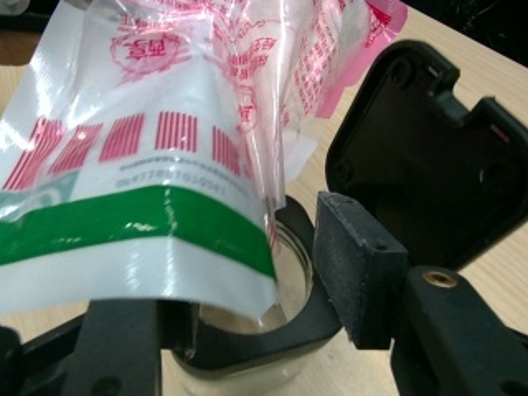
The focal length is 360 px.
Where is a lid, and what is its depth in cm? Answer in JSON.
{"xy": [438, 165], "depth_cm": 11.1}
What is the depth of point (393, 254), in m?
0.07
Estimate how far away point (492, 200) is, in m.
0.10
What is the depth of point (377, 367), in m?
0.21
